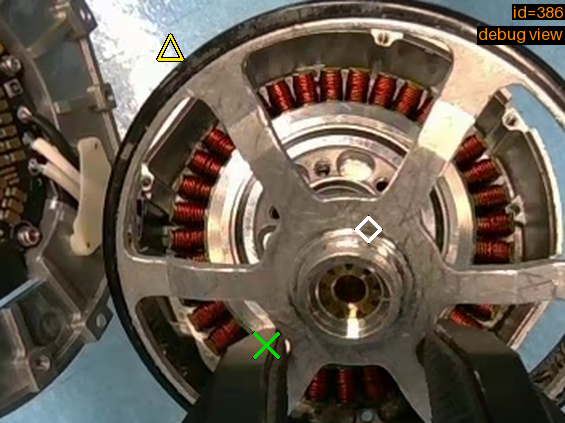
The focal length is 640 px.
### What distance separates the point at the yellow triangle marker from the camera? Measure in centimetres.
18 cm

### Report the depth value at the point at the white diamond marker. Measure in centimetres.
9 cm

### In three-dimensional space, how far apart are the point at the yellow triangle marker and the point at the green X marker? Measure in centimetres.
11 cm

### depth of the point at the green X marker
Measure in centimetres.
9 cm

